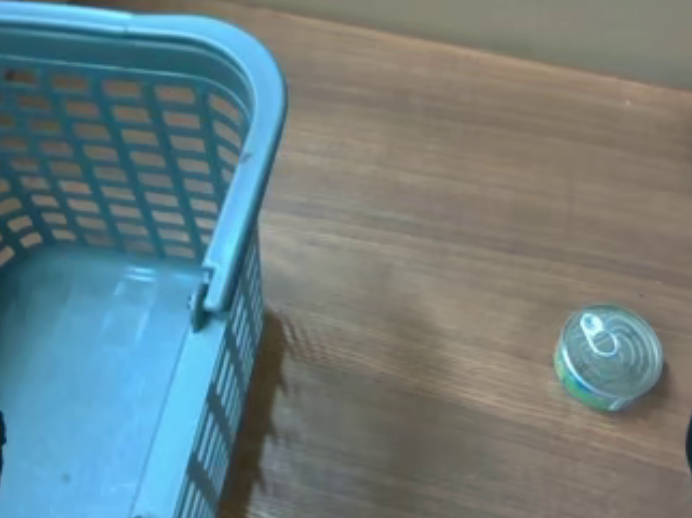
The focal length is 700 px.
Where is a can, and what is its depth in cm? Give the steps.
Position in the image: (607, 360)
Endpoints: (558, 341), (658, 374)
Apparent size = sqrt((658 - 558)^2 + (374 - 341)^2) = 105 px
True size: about 7.5 cm
Distance = focal length * true size / apparent size = 700 * 7.5 / 105 = 50.0 cm
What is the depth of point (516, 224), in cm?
63.9
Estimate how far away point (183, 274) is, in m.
0.588
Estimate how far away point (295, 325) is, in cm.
59.2
